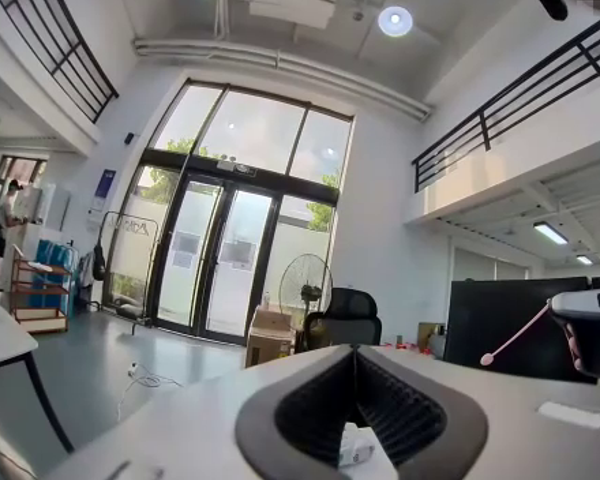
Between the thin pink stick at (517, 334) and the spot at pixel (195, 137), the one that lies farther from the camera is the spot at pixel (195, 137).
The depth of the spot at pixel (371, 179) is 3.34 m.
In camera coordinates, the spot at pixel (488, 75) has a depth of 1.77 m.
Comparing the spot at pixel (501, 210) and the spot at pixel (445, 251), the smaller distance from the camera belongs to the spot at pixel (501, 210).
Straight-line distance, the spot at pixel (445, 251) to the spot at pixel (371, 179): 1.98 m.
